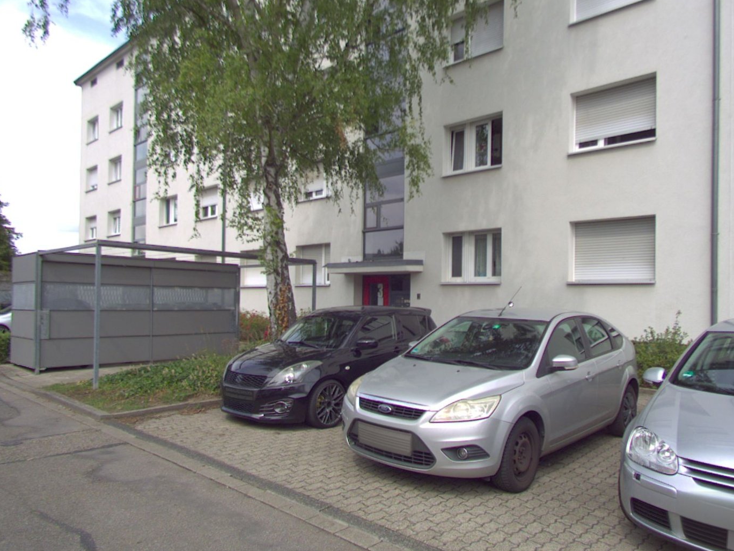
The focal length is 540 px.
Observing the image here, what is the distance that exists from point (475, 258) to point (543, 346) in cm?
882

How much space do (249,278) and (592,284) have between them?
1292 cm

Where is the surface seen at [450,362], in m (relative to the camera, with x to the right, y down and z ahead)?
(0.81, 0.81, 5.09)

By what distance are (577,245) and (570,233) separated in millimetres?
347

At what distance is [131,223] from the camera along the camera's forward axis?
27.3 metres

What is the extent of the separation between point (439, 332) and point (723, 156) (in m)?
7.33

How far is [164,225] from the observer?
25.4 meters

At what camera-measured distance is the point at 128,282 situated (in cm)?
1161

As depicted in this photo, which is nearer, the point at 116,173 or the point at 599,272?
the point at 599,272

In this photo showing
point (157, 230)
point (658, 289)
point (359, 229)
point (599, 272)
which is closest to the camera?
point (658, 289)

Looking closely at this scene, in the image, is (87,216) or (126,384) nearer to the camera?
(126,384)

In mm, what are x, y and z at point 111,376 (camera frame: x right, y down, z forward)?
(-4877, 1877, 10259)

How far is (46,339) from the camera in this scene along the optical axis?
10.4m

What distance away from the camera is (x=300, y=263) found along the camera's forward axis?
36.6ft

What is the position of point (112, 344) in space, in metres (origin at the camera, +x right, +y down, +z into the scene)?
(-5.33, 1.41, 11.32)

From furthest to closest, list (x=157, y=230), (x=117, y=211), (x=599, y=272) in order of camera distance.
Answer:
(x=117, y=211) > (x=157, y=230) > (x=599, y=272)

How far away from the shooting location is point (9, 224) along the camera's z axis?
27.2 metres

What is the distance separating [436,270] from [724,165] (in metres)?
6.62

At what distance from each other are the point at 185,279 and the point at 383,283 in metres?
5.73

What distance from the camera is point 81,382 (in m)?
9.51

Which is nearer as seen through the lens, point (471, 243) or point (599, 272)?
point (599, 272)

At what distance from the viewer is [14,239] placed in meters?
26.9

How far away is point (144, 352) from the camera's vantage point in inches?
465
